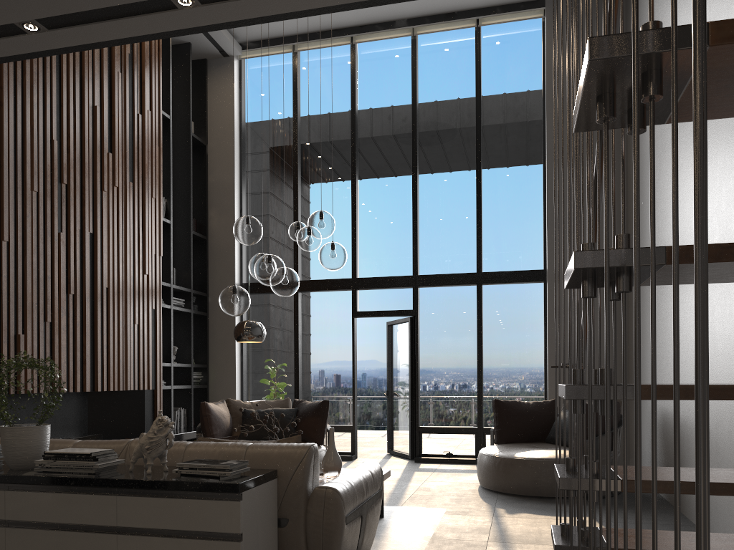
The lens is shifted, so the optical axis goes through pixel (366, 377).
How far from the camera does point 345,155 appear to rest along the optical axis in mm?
8840

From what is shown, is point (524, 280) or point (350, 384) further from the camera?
point (350, 384)

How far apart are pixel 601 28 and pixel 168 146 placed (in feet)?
18.5

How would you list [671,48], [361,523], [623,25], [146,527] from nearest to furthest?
[671,48] → [623,25] → [146,527] → [361,523]

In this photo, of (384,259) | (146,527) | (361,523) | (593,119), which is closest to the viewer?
(593,119)

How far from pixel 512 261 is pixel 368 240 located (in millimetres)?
2008

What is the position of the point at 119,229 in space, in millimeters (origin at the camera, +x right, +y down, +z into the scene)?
(-2677, -1596, 6783)

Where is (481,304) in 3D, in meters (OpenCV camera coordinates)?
(1.51, -0.96, 8.28)

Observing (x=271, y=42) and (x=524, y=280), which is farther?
(x=271, y=42)

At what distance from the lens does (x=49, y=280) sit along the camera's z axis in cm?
577

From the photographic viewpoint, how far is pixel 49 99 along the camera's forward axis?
5.79 meters

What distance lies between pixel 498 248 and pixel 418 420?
2518mm

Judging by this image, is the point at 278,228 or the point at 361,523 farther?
the point at 278,228

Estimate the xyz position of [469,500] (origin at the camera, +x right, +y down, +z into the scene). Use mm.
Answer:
(943, 1130, 5753)

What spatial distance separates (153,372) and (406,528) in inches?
163

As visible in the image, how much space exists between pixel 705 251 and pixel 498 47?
896cm

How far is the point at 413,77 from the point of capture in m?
8.50

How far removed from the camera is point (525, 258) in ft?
27.1

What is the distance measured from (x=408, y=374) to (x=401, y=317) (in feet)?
58.8

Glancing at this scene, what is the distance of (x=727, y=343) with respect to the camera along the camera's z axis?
13.1ft

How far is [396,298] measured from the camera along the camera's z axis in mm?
8665

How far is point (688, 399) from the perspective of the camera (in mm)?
1198

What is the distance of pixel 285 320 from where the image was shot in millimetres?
9060
